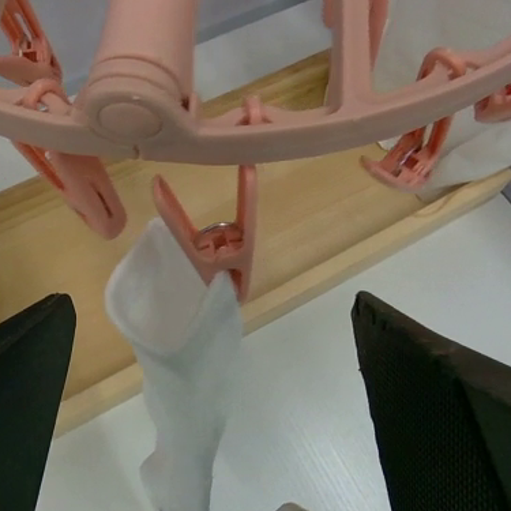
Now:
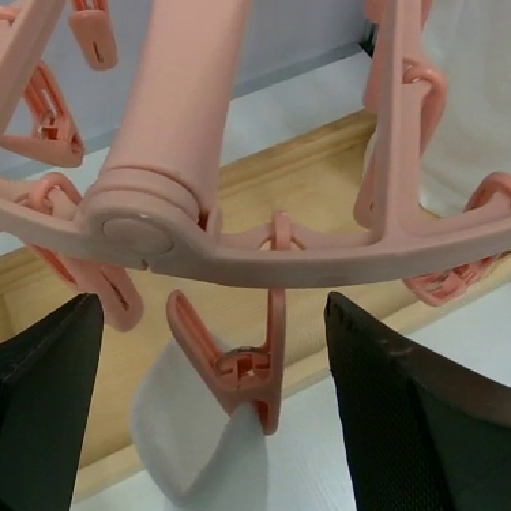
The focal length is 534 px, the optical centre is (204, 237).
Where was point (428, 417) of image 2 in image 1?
on the gripper
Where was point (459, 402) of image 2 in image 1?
on the gripper
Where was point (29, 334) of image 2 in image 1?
on the gripper
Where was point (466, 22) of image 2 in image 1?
out of view
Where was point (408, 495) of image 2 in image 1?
on the gripper
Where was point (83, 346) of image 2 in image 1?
on the gripper
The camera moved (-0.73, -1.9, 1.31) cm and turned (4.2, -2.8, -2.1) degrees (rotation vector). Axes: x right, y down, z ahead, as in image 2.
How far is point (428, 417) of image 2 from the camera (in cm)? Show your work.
In image 1: it moves with the camera, so can't triangulate
Depth by eye ≈ 7.4 cm
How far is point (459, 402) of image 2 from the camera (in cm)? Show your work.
In image 1: it moves with the camera, so can't triangulate
Depth by eye ≈ 7.5 cm
